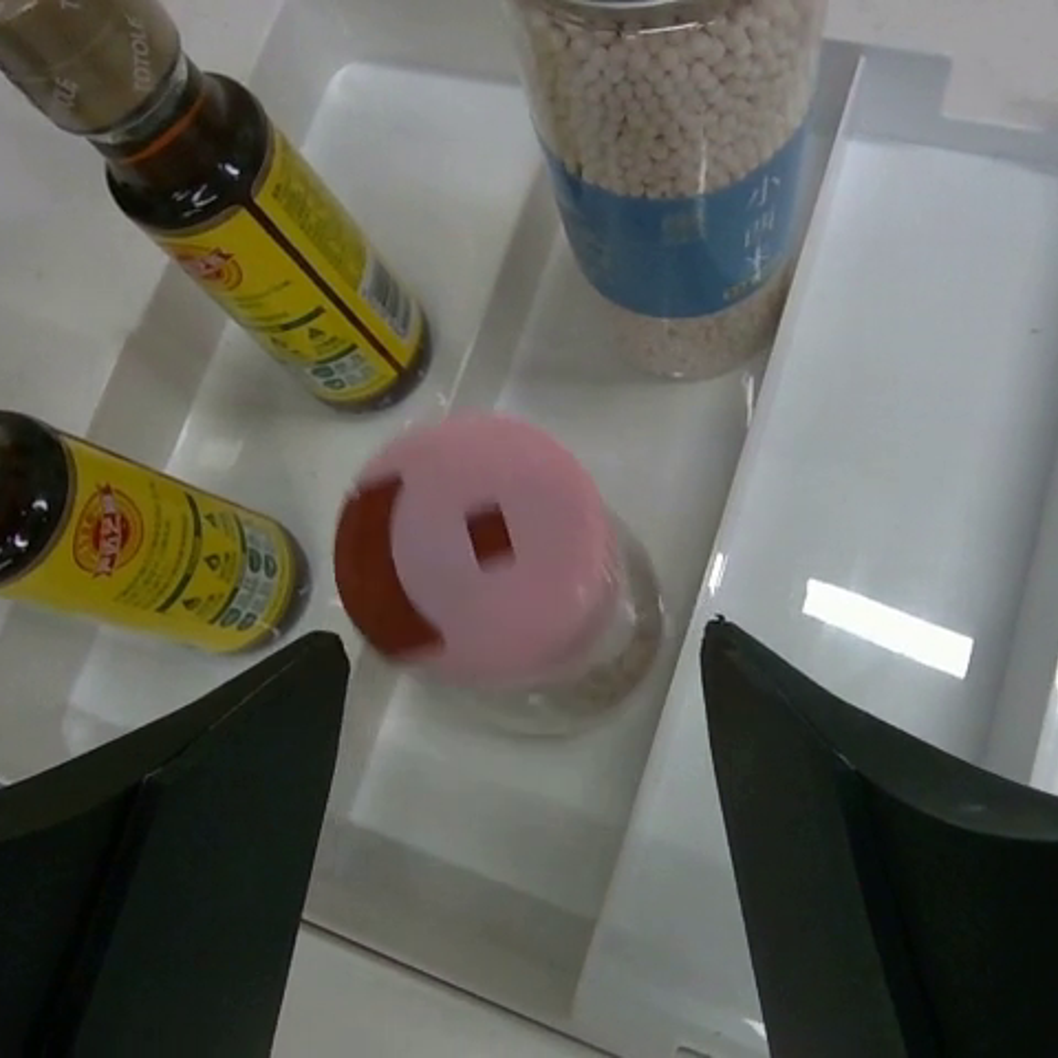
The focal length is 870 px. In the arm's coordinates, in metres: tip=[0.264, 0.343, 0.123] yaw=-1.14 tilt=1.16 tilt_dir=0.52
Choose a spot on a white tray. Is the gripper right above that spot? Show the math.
White tray: at (549, 876)
Going straight down, the gripper lands at: (521, 649)
Error right in the image ≈ -0.017 m (measured in the arm's xy plane; from this camera angle, the point appears right of the landing spot)
Error up in the image ≈ -0.046 m
Image right, in the arm's axes = (cos(yaw), sin(yaw)) = (cos(-1.14), sin(-1.14)) = (0.418, -0.909)
Image up, in the arm's axes = (-sin(yaw), cos(yaw)) = (0.909, 0.418)
Move = error right × image right + error up × image up = -0.017 × (0.418, -0.909) + (-0.046) × (0.909, 0.418) = (-0.049, -0.004) m
New position = tip + move = (0.264, 0.343) + (-0.049, -0.004) = (0.215, 0.339) m
Length of the move = √((-0.049)² + (-0.004)²) = 0.049 m
Lined up (within 0.02 m)? 0.049 ≥ 0.02, so no
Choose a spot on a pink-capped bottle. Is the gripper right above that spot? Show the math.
Pink-capped bottle: at (490, 571)
Going straight down, the gripper lands at: (521, 649)
Error right in the image ≈ -0.001 m
Error up in the image ≈ 0.010 m
Image right, in the arm's axes = (cos(yaw), sin(yaw)) = (cos(-1.14), sin(-1.14)) = (0.418, -0.909)
Image up, in the arm's axes = (-sin(yaw), cos(yaw)) = (0.909, 0.418)
Move = error right × image right + error up × image up = -0.001 × (0.418, -0.909) + 0.010 × (0.909, 0.418) = (0.009, 0.005) m
New position = tip + move = (0.264, 0.343) + (0.009, 0.005) = (0.273, 0.348) m
Length of the move = √(0.009² + 0.005²) = 0.010 m
Lined up (within 0.02 m)? 0.010 < 0.02, so yes
